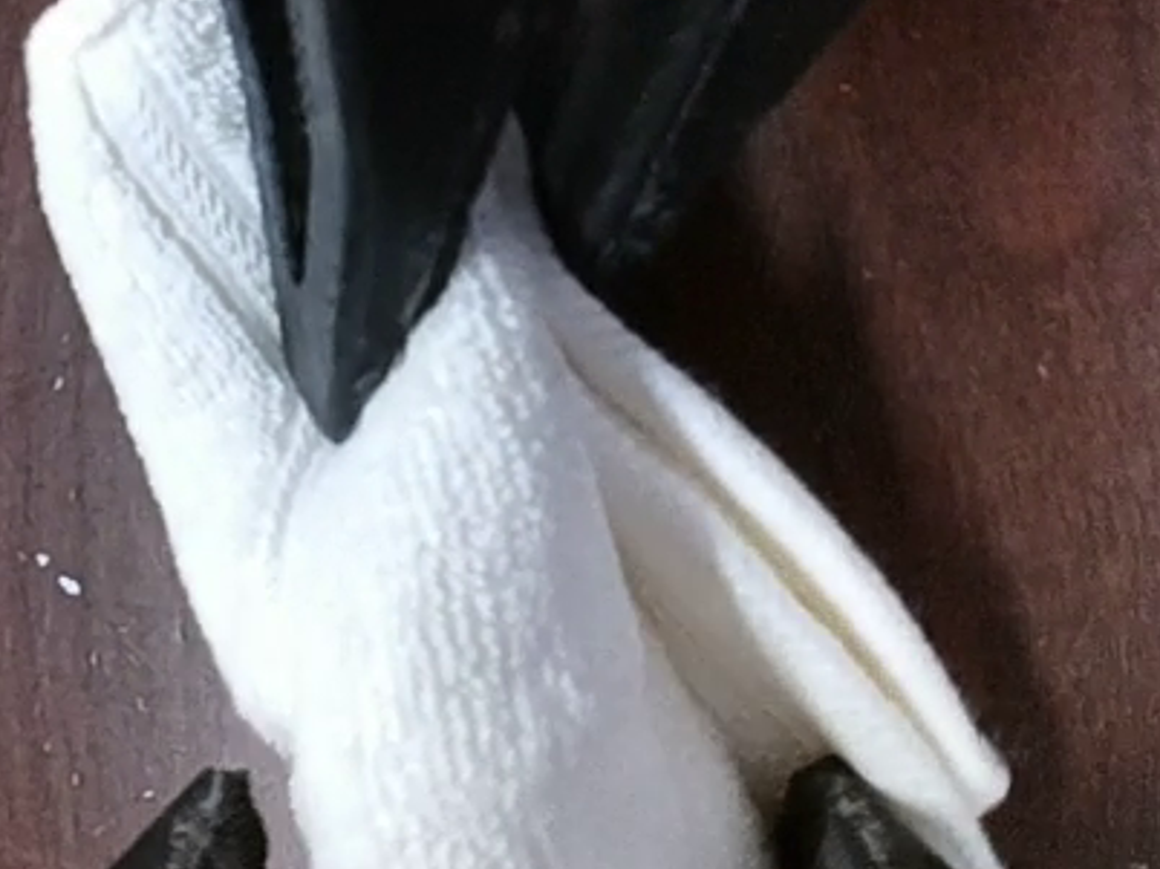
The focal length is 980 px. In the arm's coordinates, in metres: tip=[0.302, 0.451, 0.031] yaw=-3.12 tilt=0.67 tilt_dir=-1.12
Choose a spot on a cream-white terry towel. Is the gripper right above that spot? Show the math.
Cream-white terry towel: at (543, 630)
Going straight down, the gripper lands at: (526, 818)
Gap right in the image: about 0.011 m
Gap up in the image: about 0.025 m
Image right, in the arm's axes = (cos(yaw), sin(yaw)) = (cos(-3.12), sin(-3.12)) = (-1.000, -0.022)
Image up, in the arm's axes = (-sin(yaw), cos(yaw)) = (0.022, -1.000)
Move = gap right * image right + gap up * image up = 0.011 * (-1.000, -0.022) + 0.025 * (0.022, -1.000) = (-0.010, -0.025) m
Target = tip + move = (0.302, 0.451) + (-0.010, -0.025) = (0.292, 0.426) m
Length of the move = sqrt((-0.010)^2 + (-0.025)^2) = 0.027 m
Lined up (within 0.02 m)? 0.027 >= 0.02, so no
